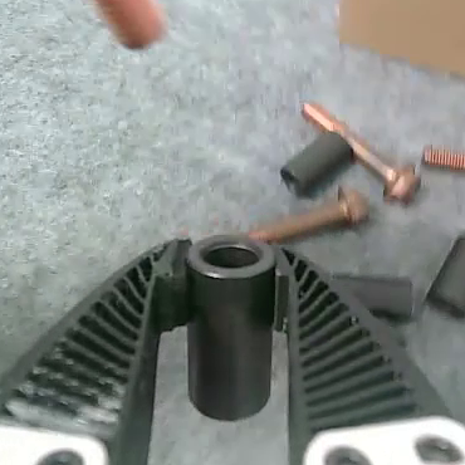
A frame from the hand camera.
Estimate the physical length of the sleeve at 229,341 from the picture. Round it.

4 centimetres

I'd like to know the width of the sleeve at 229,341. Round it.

2 centimetres

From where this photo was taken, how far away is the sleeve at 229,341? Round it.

12 centimetres

